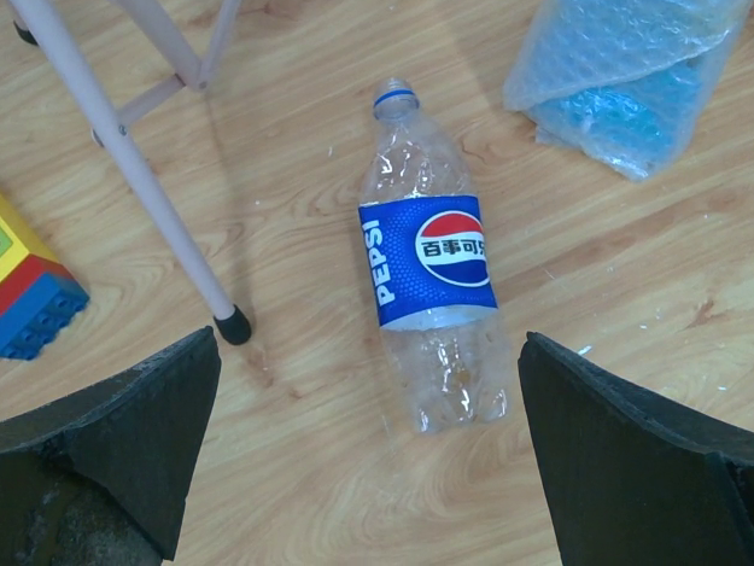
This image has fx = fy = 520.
[INFO] the bottle at [444, 339] estimated length: 0.222 metres.
[INFO] the bottle at [444, 339] width estimate: 0.071 metres.
[INFO] the bottle at [444, 339] camera range: 0.292 metres.
